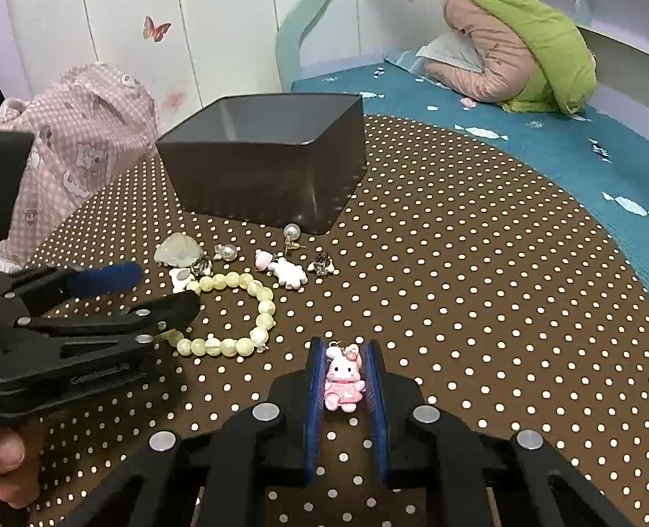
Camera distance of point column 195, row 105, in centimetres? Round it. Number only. 134
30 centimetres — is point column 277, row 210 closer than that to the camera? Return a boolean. true
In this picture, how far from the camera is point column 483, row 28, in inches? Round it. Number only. 37
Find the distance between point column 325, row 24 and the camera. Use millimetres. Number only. 1289
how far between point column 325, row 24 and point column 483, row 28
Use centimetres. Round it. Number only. 72
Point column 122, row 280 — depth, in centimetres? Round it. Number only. 21
